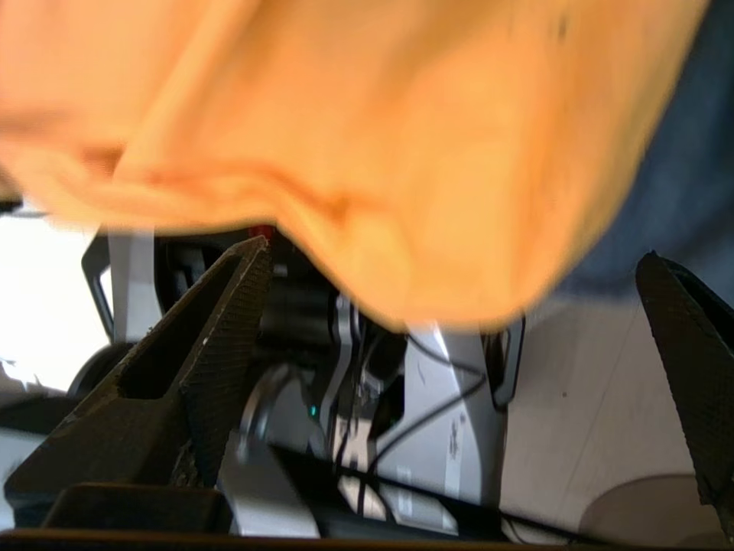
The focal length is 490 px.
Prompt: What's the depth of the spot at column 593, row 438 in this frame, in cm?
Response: ~92.0 cm

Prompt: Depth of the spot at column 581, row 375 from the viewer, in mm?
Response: ~858 mm

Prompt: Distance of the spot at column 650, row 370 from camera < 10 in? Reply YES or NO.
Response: NO

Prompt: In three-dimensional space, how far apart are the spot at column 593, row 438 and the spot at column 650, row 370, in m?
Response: ~0.194 m

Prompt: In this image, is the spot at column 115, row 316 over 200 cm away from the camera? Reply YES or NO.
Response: NO

